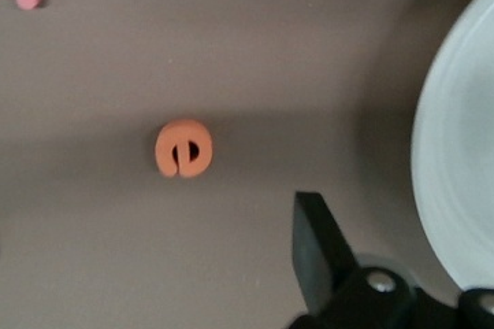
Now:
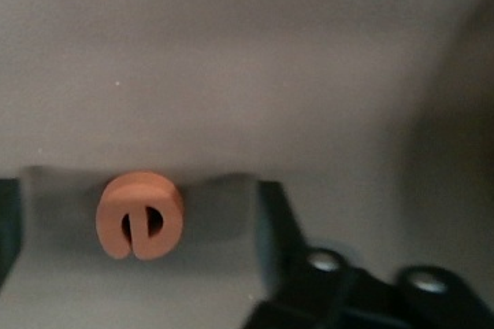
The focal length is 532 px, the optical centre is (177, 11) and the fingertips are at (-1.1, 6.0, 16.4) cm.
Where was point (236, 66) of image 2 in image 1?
[247, 49]
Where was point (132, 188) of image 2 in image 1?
[179, 129]
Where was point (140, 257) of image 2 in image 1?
[184, 174]
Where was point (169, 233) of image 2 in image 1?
[203, 159]
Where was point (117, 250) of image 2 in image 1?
[168, 170]
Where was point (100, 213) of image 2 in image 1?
[158, 145]
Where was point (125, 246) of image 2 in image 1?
[174, 167]
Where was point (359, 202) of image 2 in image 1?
[326, 141]
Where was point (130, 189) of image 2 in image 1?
[177, 130]
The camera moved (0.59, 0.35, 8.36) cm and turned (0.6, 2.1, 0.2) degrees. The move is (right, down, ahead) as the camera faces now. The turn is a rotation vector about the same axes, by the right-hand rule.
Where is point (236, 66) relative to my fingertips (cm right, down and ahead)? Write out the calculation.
Match in image 1: (247, 49)
Lens distortion: small
Without the rotation = (247, 49) rotated by (-0.6, -2.1, -0.2) degrees = (227, 54)
Disparity in y = 54 - 66 = -12 px
Pixels from centre = 54 - 11 = 43 px
Depth = (focal length · move down - pixels from centre · move ahead) / disparity = (532 · 0.35 - 43 · 8.36) / (-12) = (186.2 - 359.48) / (-12) = -173.28 / (-12) = 14.4 cm
Right of the camera = (x - centre x) · depth / focal length = (236 - 177) · 14.4 / 532 = 1.6 cm
Down from the camera = (y - centre y) · depth / focal length = (66 - 11) · 14.4 / 532 = 1.5 cm
Offset = (right, down, depth) - fingertips = (1.6, 1.5, 14.4) - (-1.1, 6.0, 16.4) = (2.7, -4.5, -2.0) cm
Between the fingers? no
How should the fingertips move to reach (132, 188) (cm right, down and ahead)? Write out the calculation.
Match in image 1: (179, 129)
Lens distortion: small
Without the rotation = (179, 129) rotated by (-0.6, -2.1, -0.2) degrees = (160, 135)
Disparity in y = 135 - 188 = -53 px
Pixels from centre = 135 - 11 = 124 px
Depth = (focal length · move down - pixels from centre · move ahead) / disparity = (532 · 0.35 - 124 · 8.36) / (-53) = (186.2 - 1036.64) / (-53) = -850.44 / (-53) = 16.0 cm
Right of the camera = (x - centre x) · depth / focal length = (132 - 177) · 16.0 / 532 = -1.4 cm
Down from the camera = (y - centre y) · depth / focal length = (188 - 11) · 16.0 / 532 = 5.3 cm
Offset = (right, down, depth) - fingertips = (-1.4, 5.3, 16.0) - (-1.1, 6.0, 16.4) = (-0.3, -0.7, -0.4) cm
Between the fingers? yes
